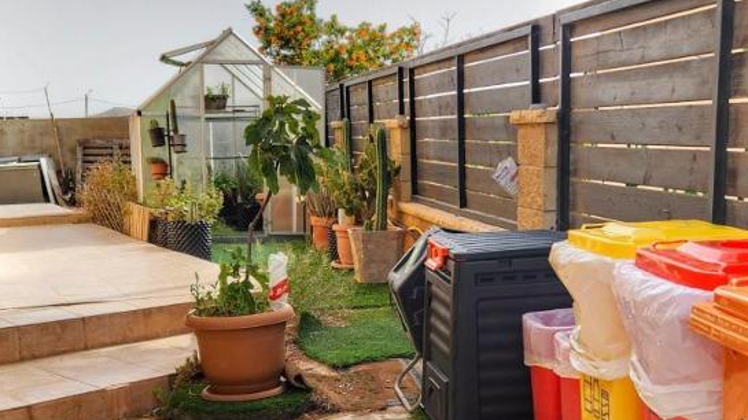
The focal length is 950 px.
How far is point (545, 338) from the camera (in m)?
4.543
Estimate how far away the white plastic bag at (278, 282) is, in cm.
618.0
